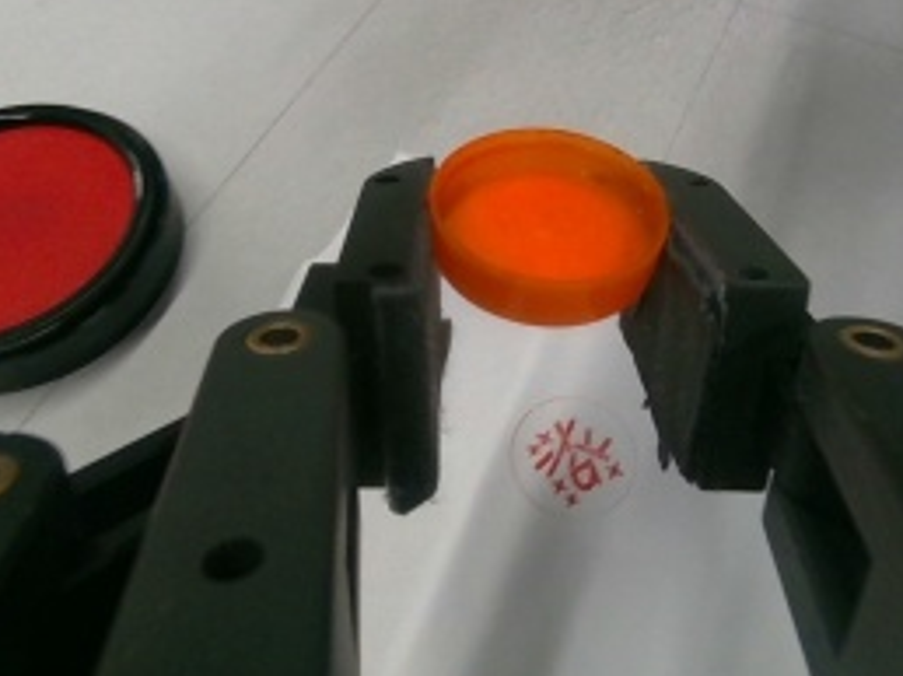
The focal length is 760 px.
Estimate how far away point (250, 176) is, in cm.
18.2
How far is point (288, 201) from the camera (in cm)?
17.8
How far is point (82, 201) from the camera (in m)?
0.163
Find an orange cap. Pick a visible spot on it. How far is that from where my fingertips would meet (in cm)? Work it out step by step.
Where the fingertips would meet: at (516, 265), depth ≈ 10.8 cm
Orange cap: at (547, 225), depth ≈ 7.9 cm
Forward = object depth - fingertip depth = 7.9 - 10.8 = -2.9 cm
Right of the fingertips ≈ 0.2 cm
Down from the fingertips ≈ -0.3 cm
Total distance = √(forward² + right² + down²) = √((-2.9)² + 0.2² + (-0.3)²) = 2.9 cm
